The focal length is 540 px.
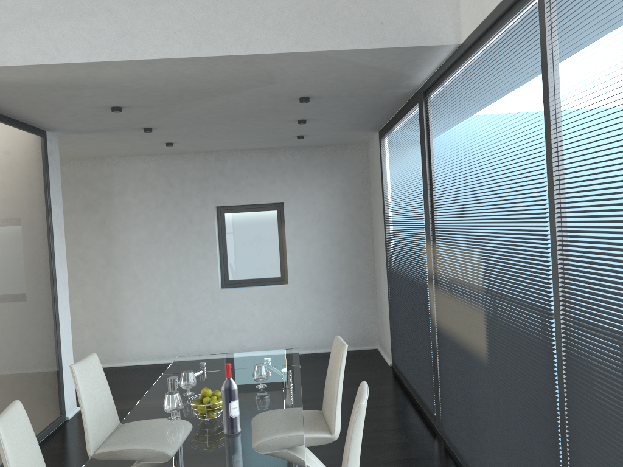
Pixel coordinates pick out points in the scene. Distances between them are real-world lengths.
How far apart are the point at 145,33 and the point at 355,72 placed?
1.37 metres

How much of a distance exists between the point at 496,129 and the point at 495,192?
33cm

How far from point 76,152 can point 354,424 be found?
5.39 metres

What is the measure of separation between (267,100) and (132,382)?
3.76 meters

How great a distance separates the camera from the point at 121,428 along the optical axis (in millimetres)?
2686

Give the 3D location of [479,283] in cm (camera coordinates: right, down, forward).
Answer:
(97, 29, 310)

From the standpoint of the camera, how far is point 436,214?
4036mm

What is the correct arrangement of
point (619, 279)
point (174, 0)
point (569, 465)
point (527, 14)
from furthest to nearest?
point (174, 0) → point (527, 14) → point (569, 465) → point (619, 279)

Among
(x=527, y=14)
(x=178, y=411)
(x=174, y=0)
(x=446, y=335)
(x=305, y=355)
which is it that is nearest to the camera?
(x=527, y=14)

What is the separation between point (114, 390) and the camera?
5.91 m

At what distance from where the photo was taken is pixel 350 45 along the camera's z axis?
3.15 meters

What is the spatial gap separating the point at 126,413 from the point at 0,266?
6.20ft

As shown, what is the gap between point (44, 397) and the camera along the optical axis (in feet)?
15.3

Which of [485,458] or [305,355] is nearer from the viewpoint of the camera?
[485,458]

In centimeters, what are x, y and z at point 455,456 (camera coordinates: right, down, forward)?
(102, 157, 380)

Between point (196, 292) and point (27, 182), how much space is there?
2.87 metres

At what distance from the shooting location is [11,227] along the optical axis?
14.1 ft

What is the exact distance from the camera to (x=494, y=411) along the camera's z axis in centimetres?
296

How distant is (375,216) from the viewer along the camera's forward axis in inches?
268

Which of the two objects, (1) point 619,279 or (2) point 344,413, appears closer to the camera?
(1) point 619,279

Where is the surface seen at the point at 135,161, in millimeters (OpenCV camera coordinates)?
(-2266, -931, 6965)

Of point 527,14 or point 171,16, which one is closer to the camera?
point 527,14

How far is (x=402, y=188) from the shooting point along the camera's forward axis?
16.8ft
